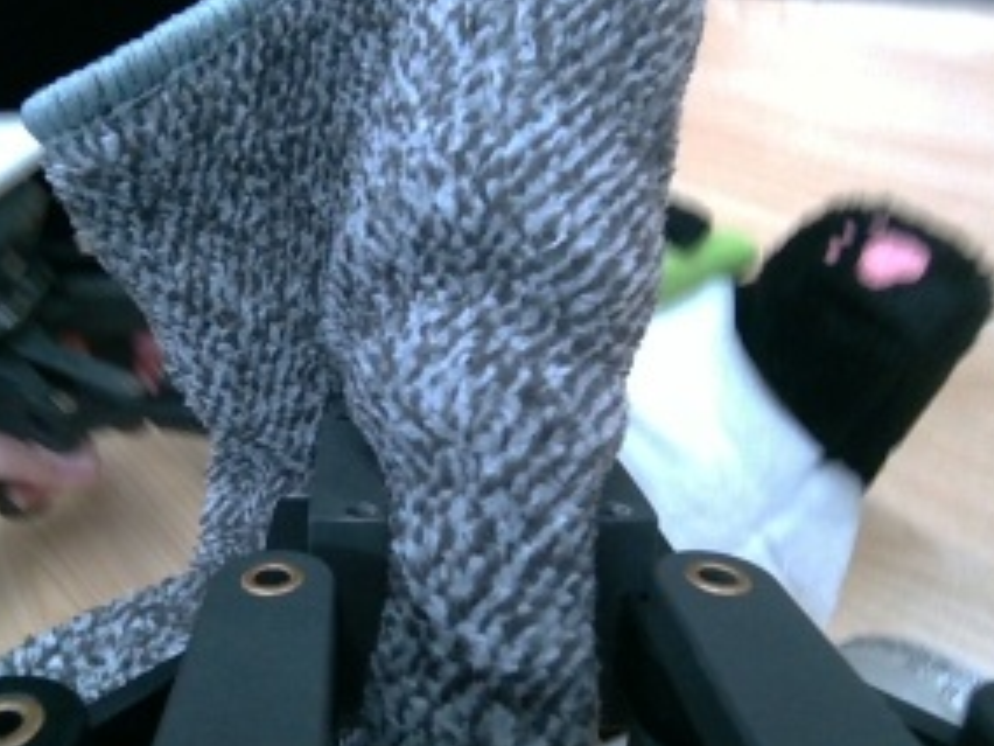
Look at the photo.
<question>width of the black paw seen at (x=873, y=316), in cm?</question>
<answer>4.8 centimeters</answer>
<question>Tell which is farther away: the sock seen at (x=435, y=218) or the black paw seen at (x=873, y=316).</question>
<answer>the black paw</answer>
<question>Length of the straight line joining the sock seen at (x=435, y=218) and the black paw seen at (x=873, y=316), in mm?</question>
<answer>137 millimeters</answer>
